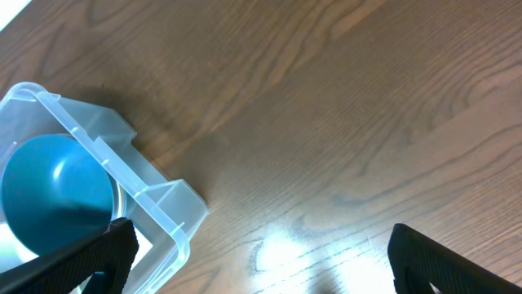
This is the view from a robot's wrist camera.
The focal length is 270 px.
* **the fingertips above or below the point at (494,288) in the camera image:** Above.
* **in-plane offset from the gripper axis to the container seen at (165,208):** Left 4 inches; down 5 inches.
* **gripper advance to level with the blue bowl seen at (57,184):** 11 inches.
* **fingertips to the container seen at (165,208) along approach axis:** 7 inches.
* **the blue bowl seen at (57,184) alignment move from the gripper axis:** Left 12 inches; down 6 inches.
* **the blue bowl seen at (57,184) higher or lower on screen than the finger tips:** Higher.
